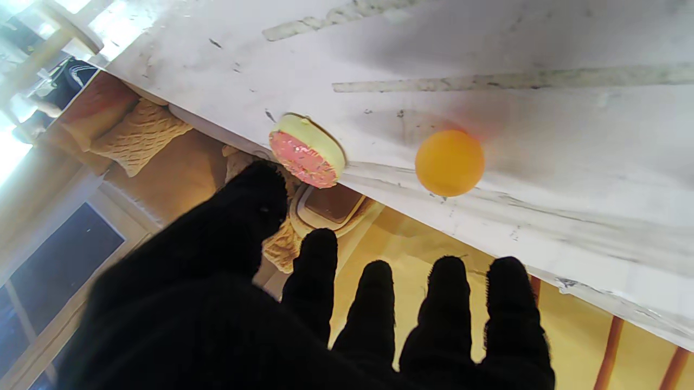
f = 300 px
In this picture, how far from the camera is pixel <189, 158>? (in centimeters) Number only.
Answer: 65
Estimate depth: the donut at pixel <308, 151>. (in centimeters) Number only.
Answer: 27
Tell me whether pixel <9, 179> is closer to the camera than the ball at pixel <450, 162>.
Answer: No
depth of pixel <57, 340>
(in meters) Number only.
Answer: 0.49
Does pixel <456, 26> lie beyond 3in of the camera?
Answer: Yes
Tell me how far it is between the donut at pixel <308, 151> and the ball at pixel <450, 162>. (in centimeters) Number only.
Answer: 14
